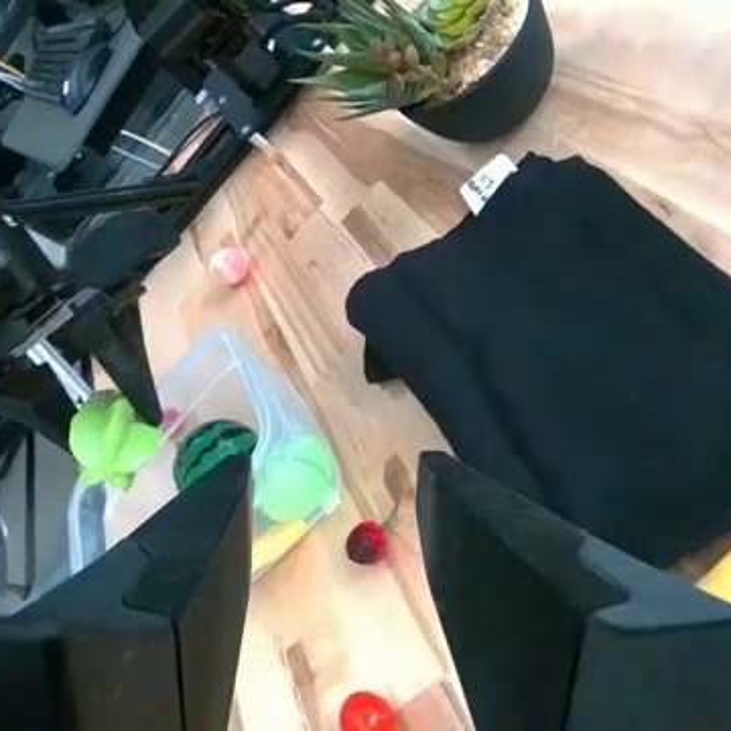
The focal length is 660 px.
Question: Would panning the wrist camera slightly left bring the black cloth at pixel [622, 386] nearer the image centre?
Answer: no

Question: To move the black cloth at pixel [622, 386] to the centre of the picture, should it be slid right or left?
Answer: left

